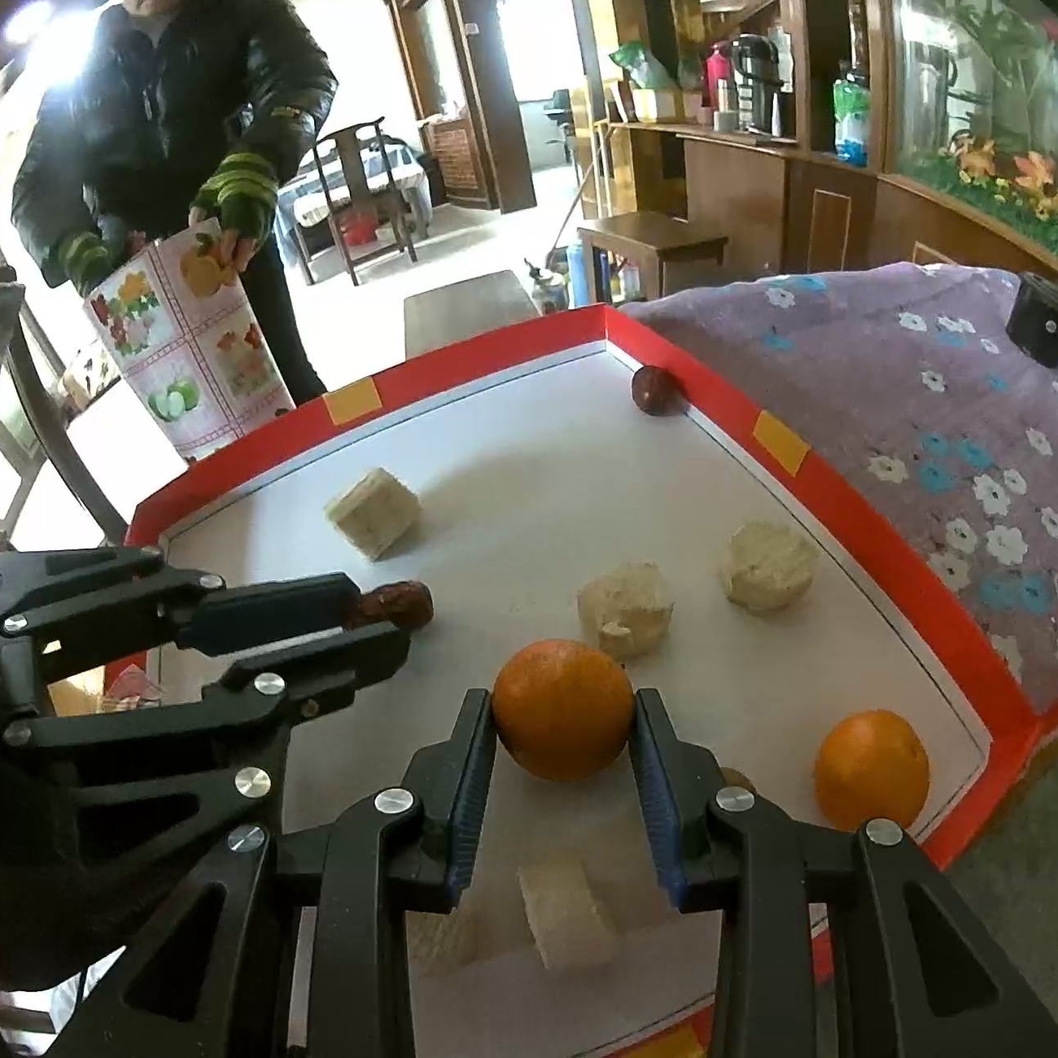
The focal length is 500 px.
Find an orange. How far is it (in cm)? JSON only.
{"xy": [564, 703], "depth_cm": 10.3}
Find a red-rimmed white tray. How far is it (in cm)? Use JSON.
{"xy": [541, 479], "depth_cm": 19.0}
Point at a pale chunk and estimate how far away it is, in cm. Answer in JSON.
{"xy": [378, 509], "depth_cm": 15.9}
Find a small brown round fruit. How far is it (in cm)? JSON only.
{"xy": [654, 391], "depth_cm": 19.8}
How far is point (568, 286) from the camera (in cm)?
167.1
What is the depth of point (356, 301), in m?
2.181
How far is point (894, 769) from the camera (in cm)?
9.1
